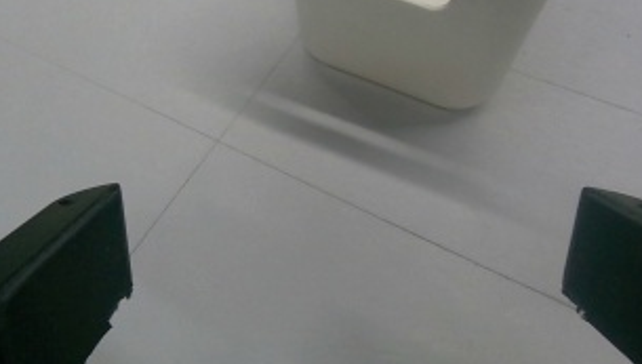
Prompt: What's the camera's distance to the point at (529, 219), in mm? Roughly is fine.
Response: 173

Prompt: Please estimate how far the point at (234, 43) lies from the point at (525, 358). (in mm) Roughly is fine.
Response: 178

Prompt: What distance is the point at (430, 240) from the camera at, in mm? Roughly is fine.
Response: 170

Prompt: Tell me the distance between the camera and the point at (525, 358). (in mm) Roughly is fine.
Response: 150

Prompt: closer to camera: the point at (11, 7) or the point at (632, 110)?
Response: point at (632, 110)

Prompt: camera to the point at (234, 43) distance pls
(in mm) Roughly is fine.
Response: 219

